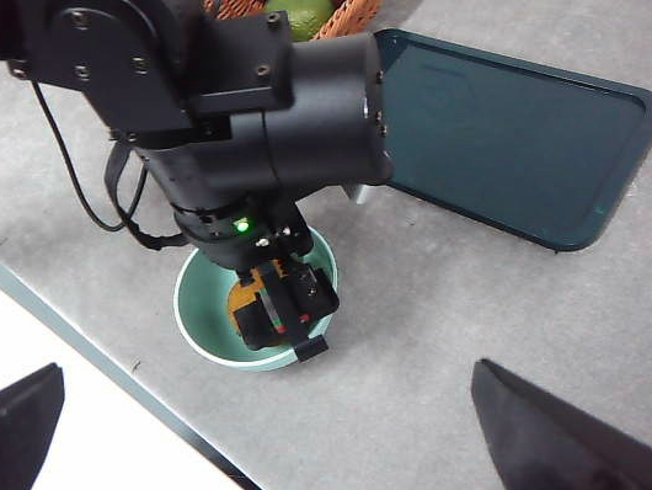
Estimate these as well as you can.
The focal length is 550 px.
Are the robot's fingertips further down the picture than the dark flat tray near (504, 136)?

Yes.

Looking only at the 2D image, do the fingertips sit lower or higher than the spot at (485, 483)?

Higher.

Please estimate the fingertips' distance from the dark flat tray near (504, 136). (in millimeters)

407 millimetres.

